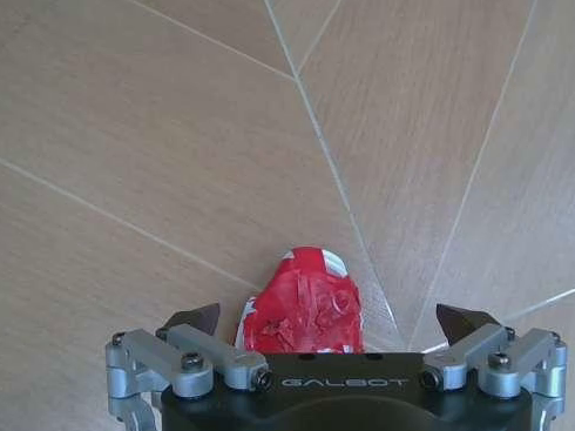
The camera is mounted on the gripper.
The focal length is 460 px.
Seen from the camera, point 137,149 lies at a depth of thirty centimetres.
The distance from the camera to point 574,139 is thirty-four centimetres.
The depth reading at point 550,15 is thirty-seven centimetres.
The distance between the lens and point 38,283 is twenty-seven centimetres.
